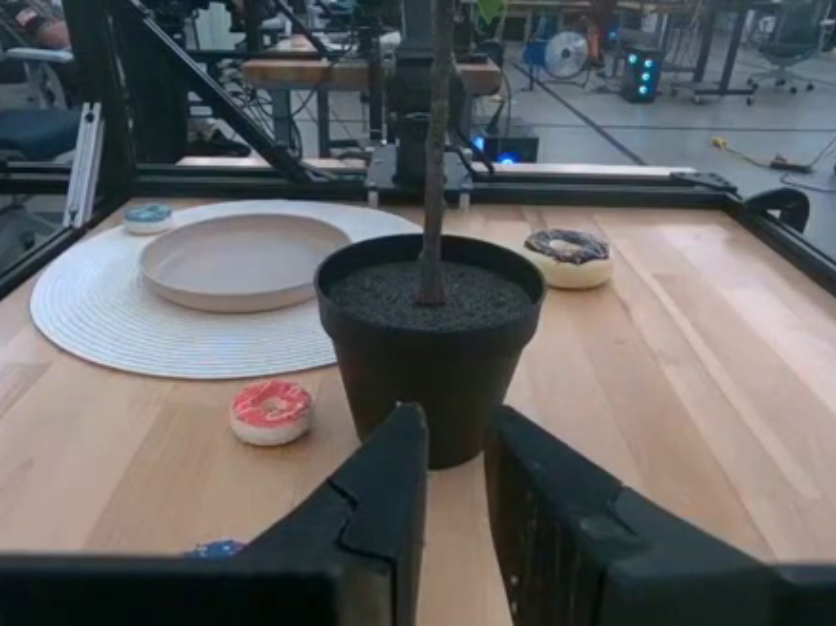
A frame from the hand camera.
**I want to know how far the pot at [429, 343] is from the camera.
A. 11 inches B. 20 inches C. 6 inches D. 3 inches**
A.

